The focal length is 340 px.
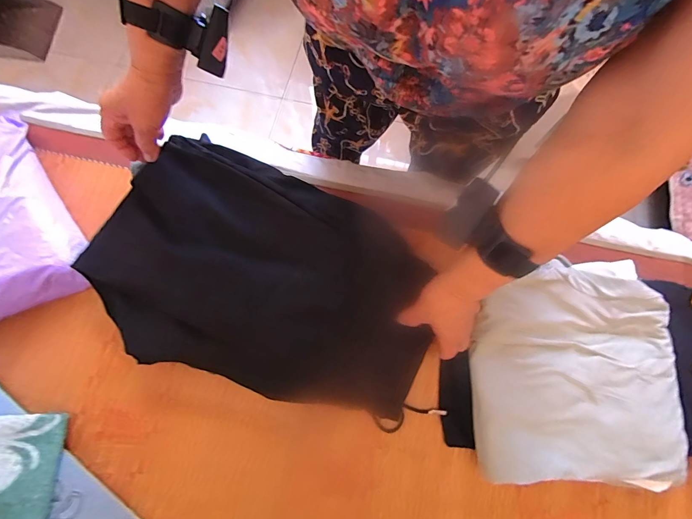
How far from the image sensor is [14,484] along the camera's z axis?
42.0 centimetres

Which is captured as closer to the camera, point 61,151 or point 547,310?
point 547,310

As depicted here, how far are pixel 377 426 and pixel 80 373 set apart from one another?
0.423 metres

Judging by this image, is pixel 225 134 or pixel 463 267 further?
pixel 225 134

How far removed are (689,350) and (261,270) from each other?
61.4 centimetres

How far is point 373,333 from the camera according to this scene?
1.617ft

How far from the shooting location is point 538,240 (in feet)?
0.945

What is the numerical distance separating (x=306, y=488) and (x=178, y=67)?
1.785 ft

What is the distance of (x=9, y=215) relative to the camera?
0.483 metres

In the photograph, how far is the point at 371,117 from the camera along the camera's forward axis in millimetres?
596

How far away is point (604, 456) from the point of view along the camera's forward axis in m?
0.387

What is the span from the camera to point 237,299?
0.460m

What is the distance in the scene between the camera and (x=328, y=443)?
0.462m

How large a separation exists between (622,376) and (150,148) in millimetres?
665

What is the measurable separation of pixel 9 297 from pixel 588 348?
0.775 meters

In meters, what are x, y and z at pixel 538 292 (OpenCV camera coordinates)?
(0.254, 0.043, 0.438)

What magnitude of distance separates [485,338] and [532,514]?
233 millimetres

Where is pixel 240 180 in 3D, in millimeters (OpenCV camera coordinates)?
(-140, -106, 458)

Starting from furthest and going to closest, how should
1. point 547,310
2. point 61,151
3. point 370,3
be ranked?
point 61,151
point 547,310
point 370,3

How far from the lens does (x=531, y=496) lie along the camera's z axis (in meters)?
0.438

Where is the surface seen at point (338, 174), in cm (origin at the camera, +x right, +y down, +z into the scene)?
(-1.2, -14.2, 56.4)

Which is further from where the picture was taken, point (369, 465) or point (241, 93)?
point (241, 93)

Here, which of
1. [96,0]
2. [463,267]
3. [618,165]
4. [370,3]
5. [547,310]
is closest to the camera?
[370,3]
